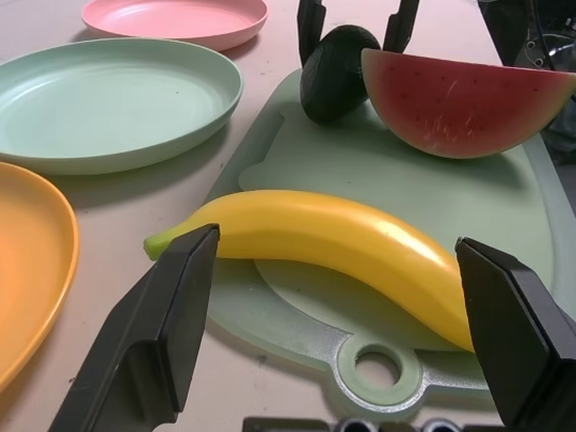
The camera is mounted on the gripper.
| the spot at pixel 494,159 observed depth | 11.2 inches. |
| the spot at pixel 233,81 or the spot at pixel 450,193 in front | The spot at pixel 450,193. |
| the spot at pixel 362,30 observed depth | 12.3 inches. |
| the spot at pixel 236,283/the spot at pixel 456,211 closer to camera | The spot at pixel 236,283. |
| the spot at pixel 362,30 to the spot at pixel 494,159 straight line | 5.3 inches. |
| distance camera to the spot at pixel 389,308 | 7.2 inches. |
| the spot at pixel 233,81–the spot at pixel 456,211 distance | 7.7 inches. |
